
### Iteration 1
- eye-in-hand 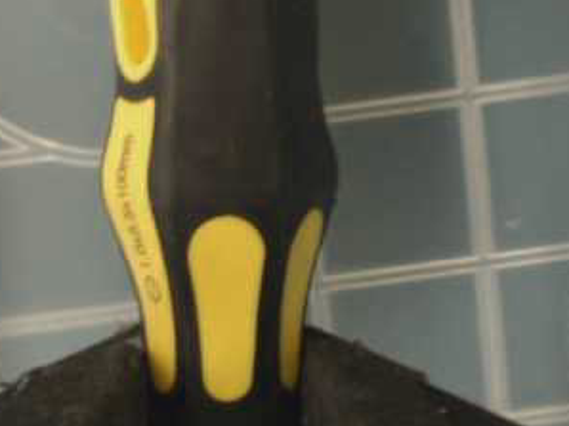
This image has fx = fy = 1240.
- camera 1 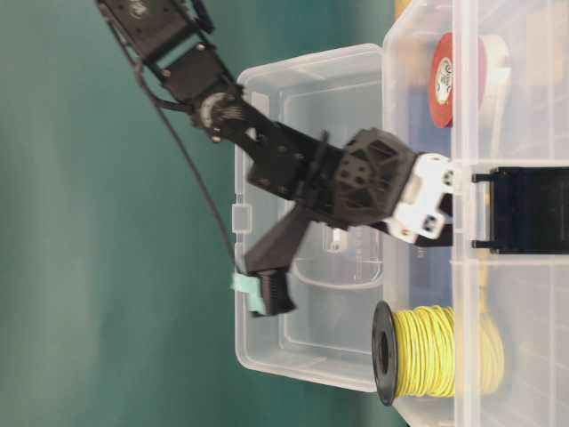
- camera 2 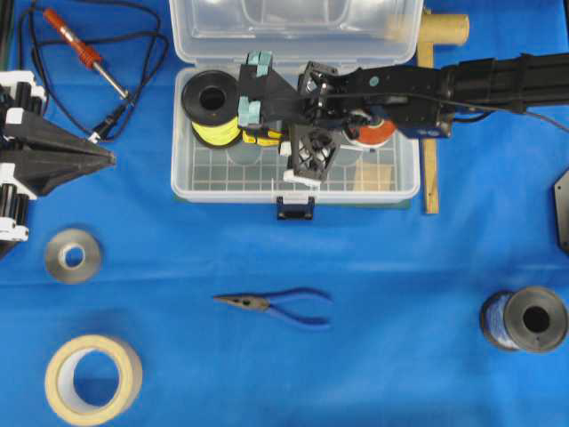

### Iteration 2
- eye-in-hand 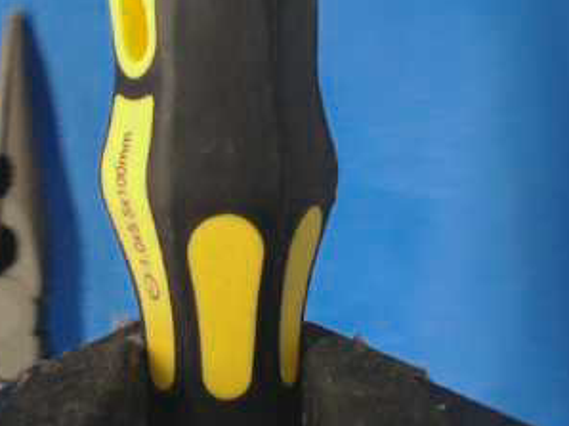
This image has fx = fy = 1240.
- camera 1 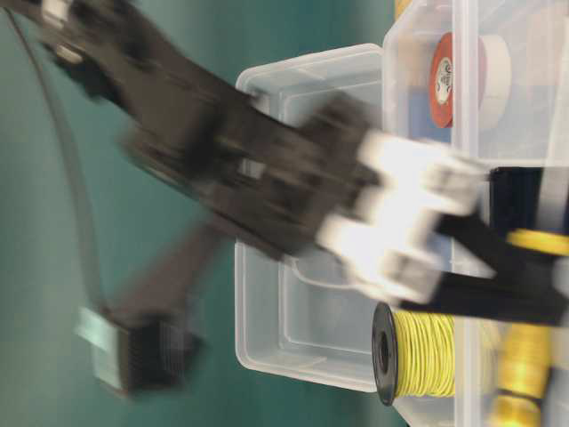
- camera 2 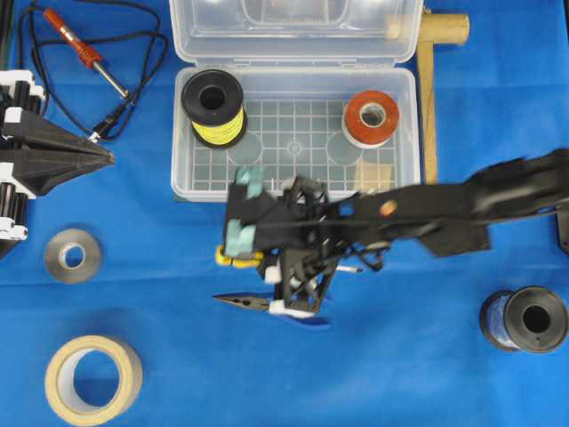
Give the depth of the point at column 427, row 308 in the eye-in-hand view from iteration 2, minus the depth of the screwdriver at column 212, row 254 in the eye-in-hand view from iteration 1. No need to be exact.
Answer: 11 centimeters
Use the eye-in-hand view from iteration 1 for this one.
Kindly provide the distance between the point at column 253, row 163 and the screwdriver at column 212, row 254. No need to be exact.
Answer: ~1 centimeter
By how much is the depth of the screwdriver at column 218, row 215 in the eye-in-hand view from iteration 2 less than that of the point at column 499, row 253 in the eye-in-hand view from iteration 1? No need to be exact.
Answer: 8 centimeters
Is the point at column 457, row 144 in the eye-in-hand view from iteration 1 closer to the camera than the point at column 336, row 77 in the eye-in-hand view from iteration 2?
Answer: yes
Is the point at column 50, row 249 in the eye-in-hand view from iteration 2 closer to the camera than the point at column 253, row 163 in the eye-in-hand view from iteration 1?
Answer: no
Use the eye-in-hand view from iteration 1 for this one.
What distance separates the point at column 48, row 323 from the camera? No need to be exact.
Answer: ~19 centimeters
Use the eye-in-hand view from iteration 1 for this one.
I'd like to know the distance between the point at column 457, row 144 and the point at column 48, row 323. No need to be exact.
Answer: ~7 centimeters
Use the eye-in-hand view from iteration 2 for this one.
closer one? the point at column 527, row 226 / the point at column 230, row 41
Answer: the point at column 230, row 41
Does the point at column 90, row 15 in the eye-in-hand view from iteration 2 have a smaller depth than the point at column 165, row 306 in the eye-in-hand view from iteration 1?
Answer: no
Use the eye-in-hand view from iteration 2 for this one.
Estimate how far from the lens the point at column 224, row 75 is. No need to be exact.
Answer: ~12 centimeters
